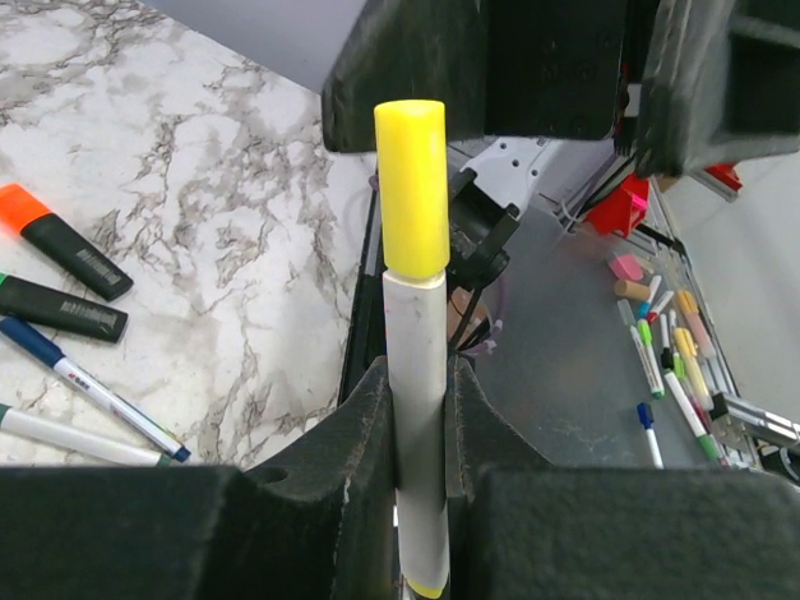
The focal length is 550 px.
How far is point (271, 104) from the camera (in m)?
0.617
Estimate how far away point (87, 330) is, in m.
0.365
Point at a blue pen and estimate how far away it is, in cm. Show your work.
Pixel: (14, 328)
Edges: (3, 319), (186, 457)
Apparent size = √((186 - 3)² + (457 - 319)²) = 229 px
True size ≈ 14.1 cm
Distance = focal length × true size / apparent size = 550 × 14.1 / 229 = 33.9 cm
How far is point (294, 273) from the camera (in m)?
0.499
